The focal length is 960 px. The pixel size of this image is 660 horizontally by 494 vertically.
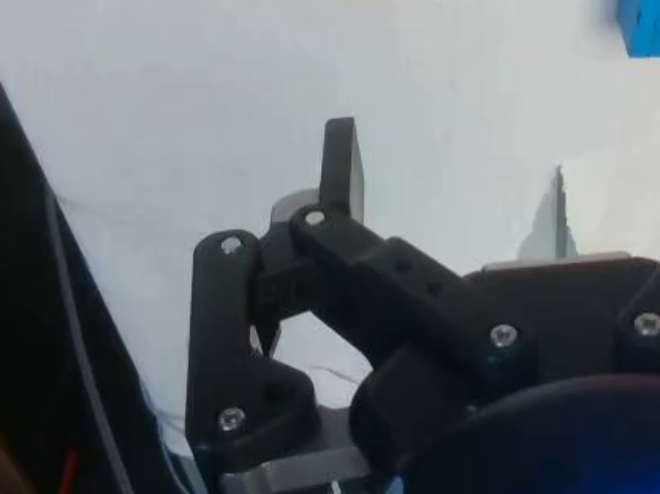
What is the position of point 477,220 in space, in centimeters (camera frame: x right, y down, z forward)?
(11.2, -2.0, 72.3)

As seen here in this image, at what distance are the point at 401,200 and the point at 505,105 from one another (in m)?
0.114

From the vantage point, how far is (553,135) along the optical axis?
2.166ft

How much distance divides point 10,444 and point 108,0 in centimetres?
63.8

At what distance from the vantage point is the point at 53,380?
1.263m

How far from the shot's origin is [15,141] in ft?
4.689

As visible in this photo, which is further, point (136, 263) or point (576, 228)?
point (136, 263)

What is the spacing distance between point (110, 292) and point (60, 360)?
504mm

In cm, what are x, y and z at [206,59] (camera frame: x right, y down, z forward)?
(-8.1, -12.3, 63.9)

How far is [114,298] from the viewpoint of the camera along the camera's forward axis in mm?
818

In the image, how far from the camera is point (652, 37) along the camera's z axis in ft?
1.777

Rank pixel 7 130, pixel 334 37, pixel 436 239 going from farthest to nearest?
pixel 7 130
pixel 436 239
pixel 334 37

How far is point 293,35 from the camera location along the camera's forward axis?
61.9 centimetres

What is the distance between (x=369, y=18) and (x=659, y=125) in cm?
21.3

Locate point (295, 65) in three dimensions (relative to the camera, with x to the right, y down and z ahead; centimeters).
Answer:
(-2.3, -11.9, 63.6)

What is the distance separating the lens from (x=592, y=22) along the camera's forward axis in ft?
1.951

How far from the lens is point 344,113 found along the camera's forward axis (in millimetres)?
660

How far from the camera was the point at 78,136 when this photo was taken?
69.6cm

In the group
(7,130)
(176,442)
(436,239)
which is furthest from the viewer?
(7,130)

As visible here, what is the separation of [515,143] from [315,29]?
162 millimetres

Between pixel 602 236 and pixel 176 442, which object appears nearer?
pixel 602 236

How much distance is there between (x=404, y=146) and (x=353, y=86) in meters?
0.062

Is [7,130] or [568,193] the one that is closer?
[568,193]
